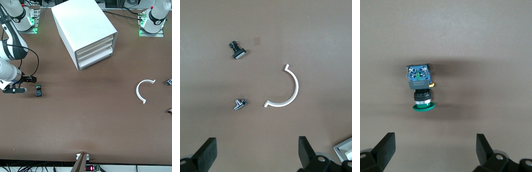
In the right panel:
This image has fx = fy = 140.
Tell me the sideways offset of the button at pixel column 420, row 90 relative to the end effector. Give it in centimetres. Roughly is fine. left by 3 centimetres
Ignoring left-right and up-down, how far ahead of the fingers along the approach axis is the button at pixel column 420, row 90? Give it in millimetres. approximately 75 millimetres
